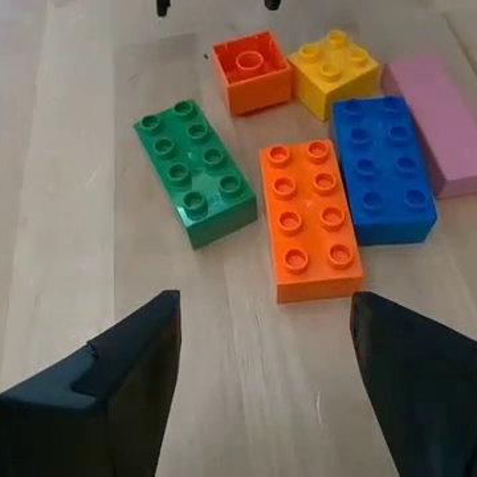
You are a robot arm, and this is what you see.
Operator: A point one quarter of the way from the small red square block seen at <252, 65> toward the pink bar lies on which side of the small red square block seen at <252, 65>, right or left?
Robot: Right.
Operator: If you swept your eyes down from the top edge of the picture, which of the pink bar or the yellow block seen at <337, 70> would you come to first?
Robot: The yellow block.
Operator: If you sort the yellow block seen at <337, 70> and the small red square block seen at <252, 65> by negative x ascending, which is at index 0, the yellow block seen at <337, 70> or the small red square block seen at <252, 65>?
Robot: The yellow block.
